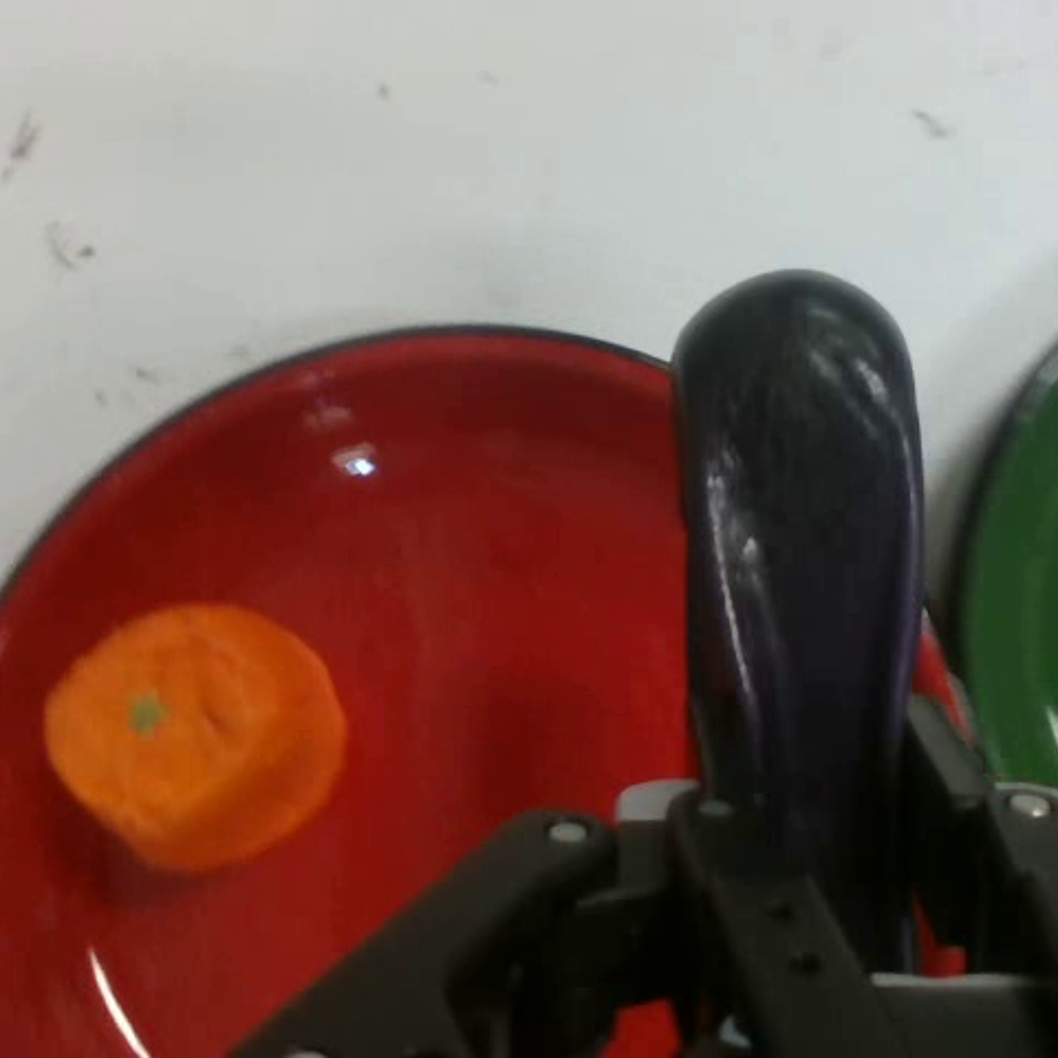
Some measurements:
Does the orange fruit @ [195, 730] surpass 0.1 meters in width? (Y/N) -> N
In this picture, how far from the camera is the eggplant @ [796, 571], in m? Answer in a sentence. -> The eggplant @ [796, 571] lies at roughly 0.165 meters from the camera.
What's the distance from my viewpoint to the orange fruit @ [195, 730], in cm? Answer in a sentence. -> The orange fruit @ [195, 730] is at a depth of 29.9 centimeters.
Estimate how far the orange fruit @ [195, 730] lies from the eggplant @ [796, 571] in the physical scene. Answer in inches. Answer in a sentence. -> The real-world distance between the eggplant @ [796, 571] and the orange fruit @ [195, 730] is approximately 7.1 inches.
